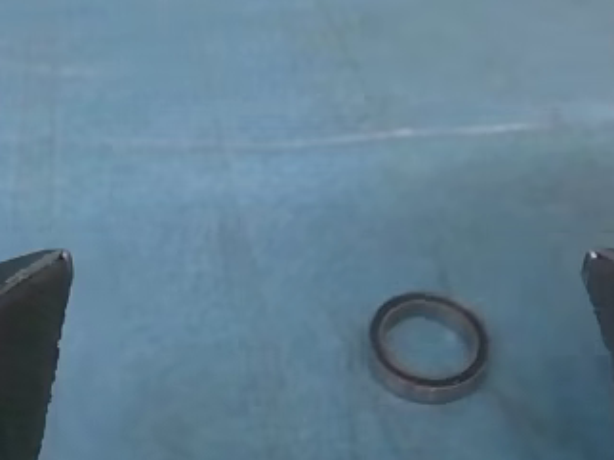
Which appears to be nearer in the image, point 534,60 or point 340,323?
point 340,323

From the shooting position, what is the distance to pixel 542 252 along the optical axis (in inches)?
5.95

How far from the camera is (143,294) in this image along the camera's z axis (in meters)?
0.142

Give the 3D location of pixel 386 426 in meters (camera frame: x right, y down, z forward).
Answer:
(0.013, 0.032, 0.124)

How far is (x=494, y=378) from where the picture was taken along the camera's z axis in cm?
13.0

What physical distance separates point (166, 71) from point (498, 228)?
96mm

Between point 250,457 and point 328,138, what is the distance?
0.082 metres

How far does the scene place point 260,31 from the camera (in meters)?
0.213

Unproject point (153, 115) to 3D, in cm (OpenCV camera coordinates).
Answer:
(-3.8, -2.8, 18.4)

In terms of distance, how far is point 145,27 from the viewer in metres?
0.214

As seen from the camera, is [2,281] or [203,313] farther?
[203,313]

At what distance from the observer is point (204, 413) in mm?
125

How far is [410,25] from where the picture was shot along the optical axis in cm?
21.5

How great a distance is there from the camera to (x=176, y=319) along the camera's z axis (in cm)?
13.8

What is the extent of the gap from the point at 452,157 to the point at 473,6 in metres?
0.072

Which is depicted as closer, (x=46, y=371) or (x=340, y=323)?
(x=46, y=371)

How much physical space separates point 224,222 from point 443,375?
54 mm

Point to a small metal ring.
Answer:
[429, 348]
